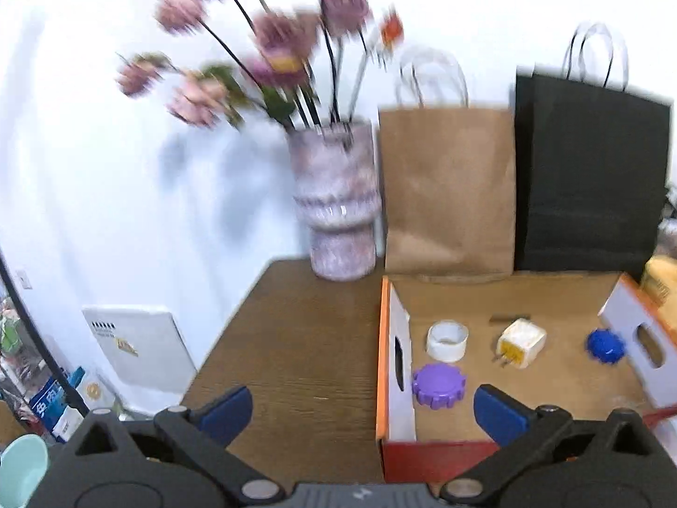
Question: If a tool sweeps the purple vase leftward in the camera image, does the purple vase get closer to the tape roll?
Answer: no

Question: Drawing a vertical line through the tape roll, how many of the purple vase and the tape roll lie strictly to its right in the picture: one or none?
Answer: none

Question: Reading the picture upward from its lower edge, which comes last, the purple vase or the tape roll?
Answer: the purple vase

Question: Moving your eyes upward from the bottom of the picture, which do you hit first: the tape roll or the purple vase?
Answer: the tape roll

